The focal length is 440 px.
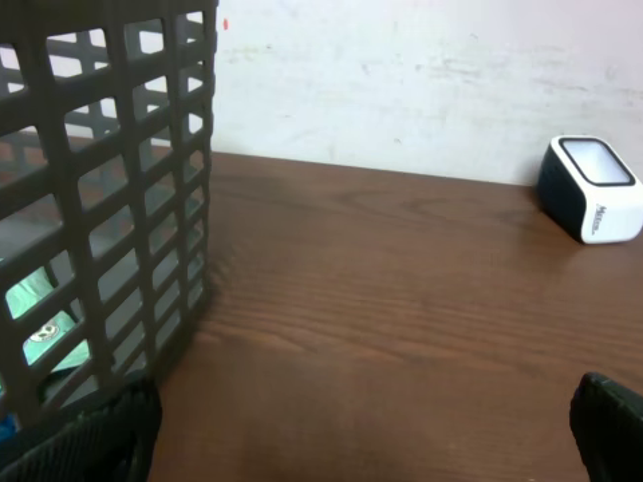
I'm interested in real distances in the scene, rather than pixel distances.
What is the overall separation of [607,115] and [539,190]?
0.131m

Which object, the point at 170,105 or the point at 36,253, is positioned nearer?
the point at 36,253

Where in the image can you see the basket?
(79, 201)

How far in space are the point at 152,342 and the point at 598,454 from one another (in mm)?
247

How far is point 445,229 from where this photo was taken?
1.575 ft

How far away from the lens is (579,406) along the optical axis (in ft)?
0.286

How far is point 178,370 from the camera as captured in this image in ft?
1.007

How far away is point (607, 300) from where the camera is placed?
0.382 metres

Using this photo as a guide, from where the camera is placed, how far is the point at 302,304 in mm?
368

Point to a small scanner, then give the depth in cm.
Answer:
(591,190), 44.1 cm

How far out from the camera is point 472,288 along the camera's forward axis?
1.286 ft

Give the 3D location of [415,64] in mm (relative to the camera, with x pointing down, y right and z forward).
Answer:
(-220, 118, 533)

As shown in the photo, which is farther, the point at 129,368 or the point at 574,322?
the point at 574,322

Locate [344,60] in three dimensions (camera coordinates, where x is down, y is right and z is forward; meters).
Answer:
(-0.227, 0.030, 0.546)

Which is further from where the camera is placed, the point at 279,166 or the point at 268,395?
the point at 279,166

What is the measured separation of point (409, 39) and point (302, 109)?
163 mm

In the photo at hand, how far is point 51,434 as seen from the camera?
0.072 meters

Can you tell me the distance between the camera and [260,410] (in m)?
0.282

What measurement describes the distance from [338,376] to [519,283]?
21.0 cm
